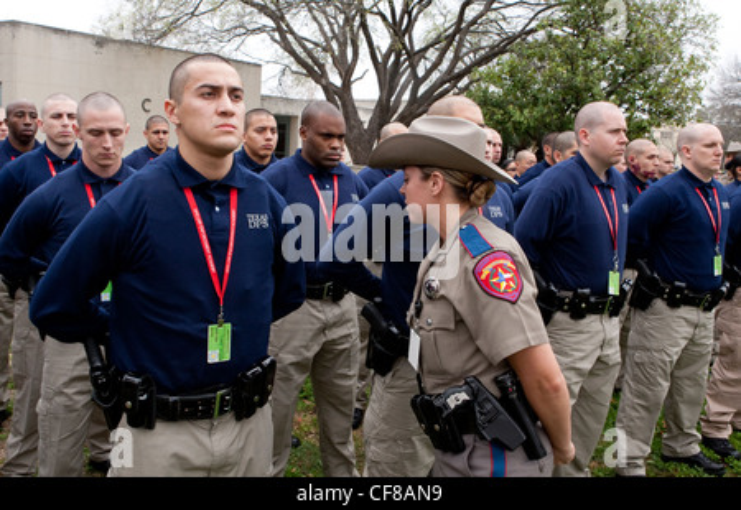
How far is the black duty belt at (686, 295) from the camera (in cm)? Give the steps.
Edges: (661, 296), (718, 303)
Actual span ≈ 43.3 cm
Span in the image = √((718 − 661)² + (303 − 296)²) = 57 px
Focal length ≈ 650 px
Depth = focal length × actual span ÷ span in the image = 650 × 43.3 ÷ 57 = 493.8 cm
